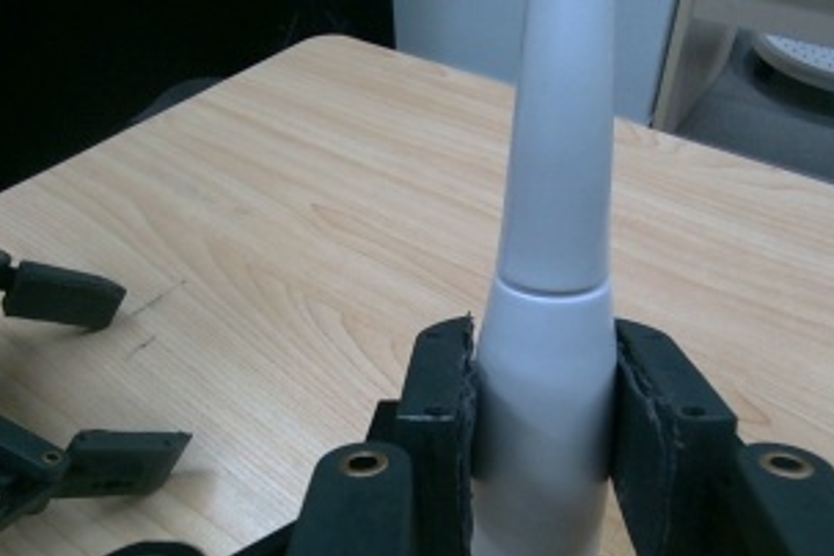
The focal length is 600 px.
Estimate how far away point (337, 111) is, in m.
0.41
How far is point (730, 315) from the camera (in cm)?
28.2
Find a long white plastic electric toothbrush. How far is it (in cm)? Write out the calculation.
Location: (546, 356)
Opposite edges: (483, 328), (613, 332)
Size in pixels = √((613 - 483)² + (332 - 328)²) = 130 px
Real size ≈ 1.9 cm
Distance = focal length × real size / size in pixels = 600 × 1.9 / 130 = 8.8 cm
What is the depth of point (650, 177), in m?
0.36
